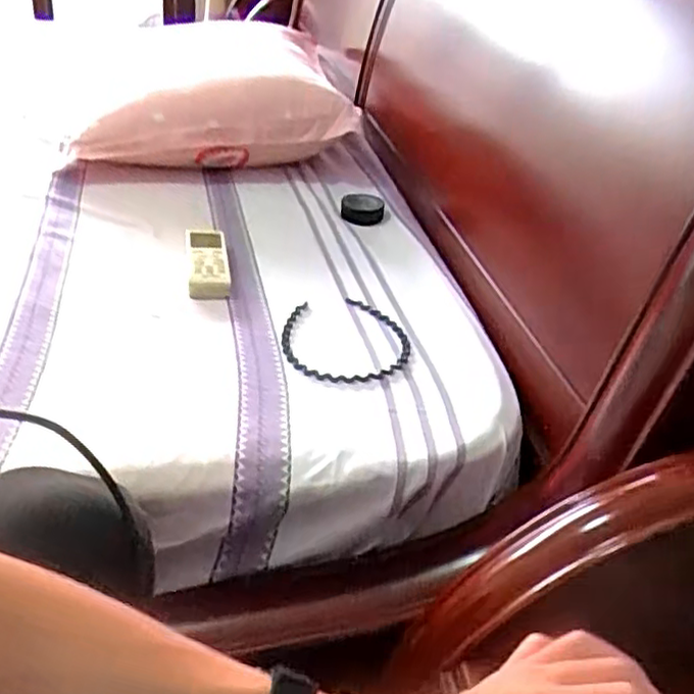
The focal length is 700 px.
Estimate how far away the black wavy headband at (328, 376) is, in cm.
66.7
